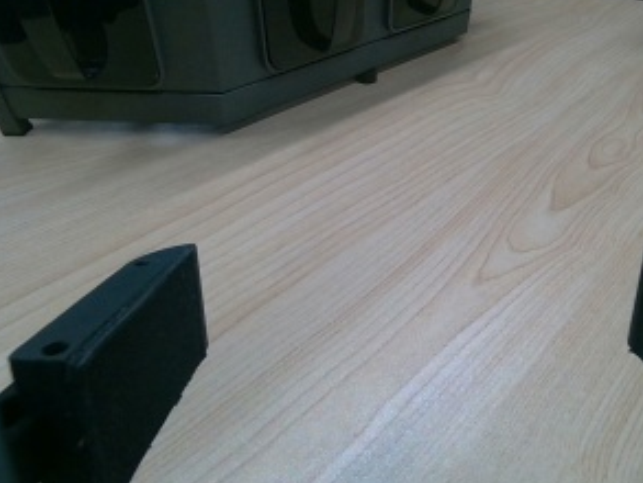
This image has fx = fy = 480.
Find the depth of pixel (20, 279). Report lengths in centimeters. 22 cm
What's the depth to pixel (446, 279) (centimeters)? 21 cm
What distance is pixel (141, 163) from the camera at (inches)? 11 in
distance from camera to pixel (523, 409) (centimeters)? 16 cm
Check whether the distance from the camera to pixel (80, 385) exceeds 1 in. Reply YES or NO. YES
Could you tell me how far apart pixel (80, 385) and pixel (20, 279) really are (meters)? 0.18 m
